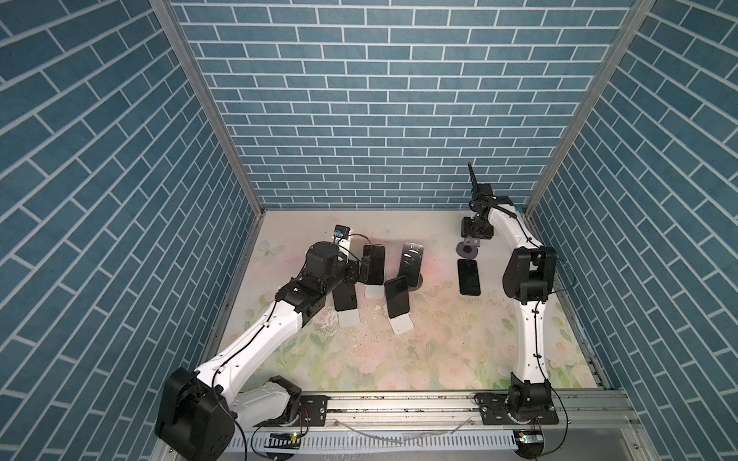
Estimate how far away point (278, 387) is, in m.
0.641
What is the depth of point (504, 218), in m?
0.745
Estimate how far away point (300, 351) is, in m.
0.857
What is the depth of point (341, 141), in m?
1.025
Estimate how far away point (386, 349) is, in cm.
86.3
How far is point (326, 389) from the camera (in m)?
0.793
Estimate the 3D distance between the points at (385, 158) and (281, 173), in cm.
42.6
